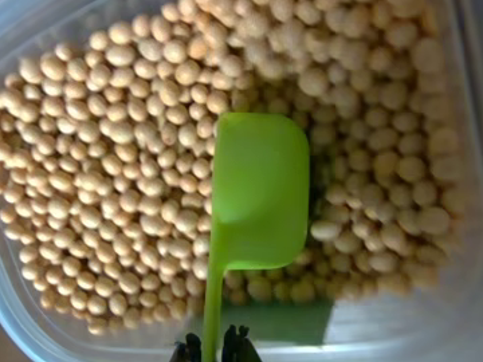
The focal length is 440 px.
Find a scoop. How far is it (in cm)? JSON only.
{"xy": [262, 144], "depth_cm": 10.9}
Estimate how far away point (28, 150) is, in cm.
14.4
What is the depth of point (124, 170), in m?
0.14
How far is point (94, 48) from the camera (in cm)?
12.8
